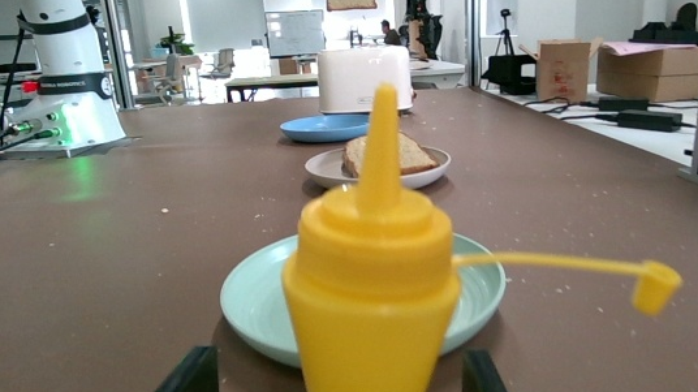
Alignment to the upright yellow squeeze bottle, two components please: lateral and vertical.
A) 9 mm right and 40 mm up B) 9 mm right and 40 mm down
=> A
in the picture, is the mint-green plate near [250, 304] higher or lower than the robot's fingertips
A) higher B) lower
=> A
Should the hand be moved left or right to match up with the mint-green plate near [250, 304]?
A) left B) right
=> A
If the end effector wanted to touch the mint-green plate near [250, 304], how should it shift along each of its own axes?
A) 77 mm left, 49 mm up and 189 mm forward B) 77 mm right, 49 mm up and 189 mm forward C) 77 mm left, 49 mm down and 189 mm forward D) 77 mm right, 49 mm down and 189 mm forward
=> C
